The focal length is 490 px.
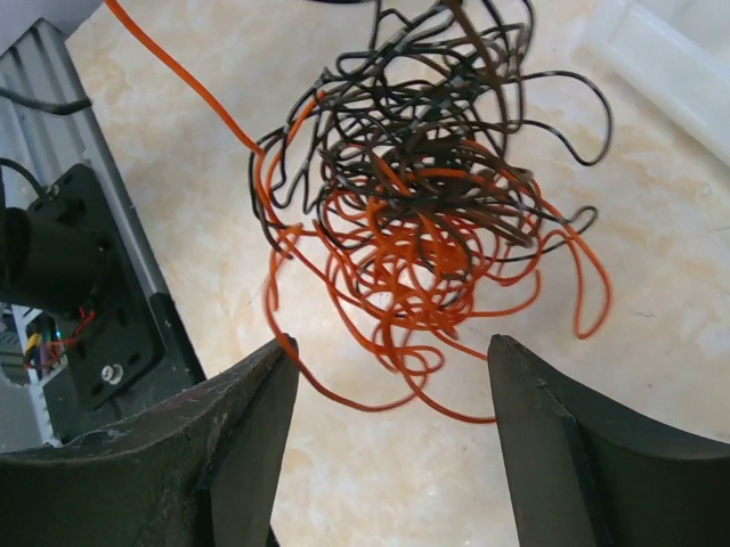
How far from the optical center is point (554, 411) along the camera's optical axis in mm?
86

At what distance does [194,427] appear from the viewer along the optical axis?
0.081m

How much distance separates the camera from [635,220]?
0.237m

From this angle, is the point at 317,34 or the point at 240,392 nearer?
the point at 240,392

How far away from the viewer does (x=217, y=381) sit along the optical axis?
108 millimetres

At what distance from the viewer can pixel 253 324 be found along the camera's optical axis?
32.2 centimetres

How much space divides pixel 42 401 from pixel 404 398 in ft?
0.914

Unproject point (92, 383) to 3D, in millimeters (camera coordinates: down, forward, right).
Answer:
(75, 351, -185)

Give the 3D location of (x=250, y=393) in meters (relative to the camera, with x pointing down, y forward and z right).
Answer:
(0.025, 0.104, -0.023)

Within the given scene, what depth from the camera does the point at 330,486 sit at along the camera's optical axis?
272 millimetres

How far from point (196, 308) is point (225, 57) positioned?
0.202 m

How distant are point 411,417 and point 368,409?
25mm

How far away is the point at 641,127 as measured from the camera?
24.7 cm

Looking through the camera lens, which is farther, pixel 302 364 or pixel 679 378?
pixel 302 364

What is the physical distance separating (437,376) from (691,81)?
18.5 centimetres

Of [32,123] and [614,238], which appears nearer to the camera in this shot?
[614,238]

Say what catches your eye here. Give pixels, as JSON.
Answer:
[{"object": "cables", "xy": [428, 194]}]

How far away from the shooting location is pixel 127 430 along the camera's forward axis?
0.269 feet
